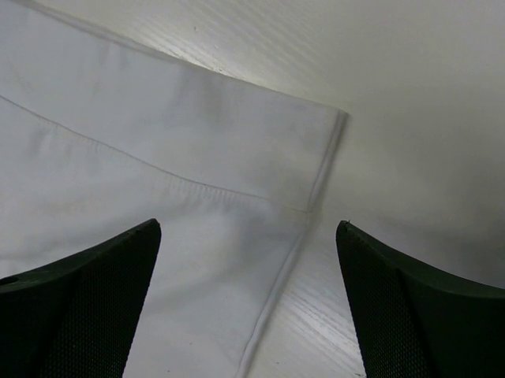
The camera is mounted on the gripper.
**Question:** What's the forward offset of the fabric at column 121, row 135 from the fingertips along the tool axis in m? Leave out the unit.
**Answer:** 0.081

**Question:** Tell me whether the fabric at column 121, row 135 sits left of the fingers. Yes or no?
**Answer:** yes

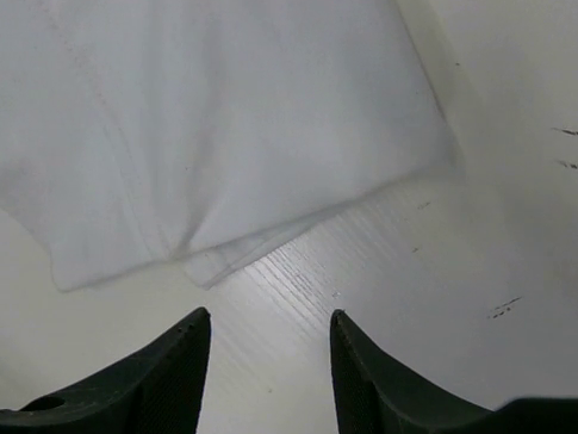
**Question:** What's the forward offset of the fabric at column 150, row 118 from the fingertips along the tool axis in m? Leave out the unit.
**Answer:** 0.099

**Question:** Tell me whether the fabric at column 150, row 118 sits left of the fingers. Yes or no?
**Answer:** yes

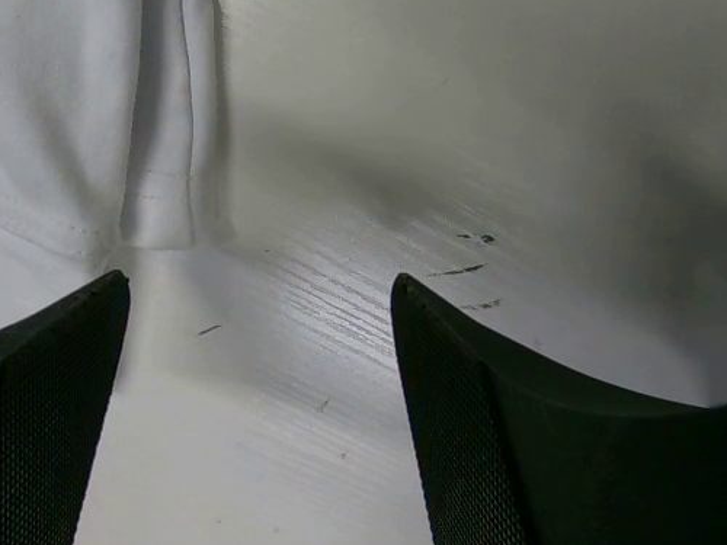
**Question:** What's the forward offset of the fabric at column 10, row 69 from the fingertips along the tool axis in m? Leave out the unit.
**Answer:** 0.042

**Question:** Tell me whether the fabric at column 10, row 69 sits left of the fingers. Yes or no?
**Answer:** yes

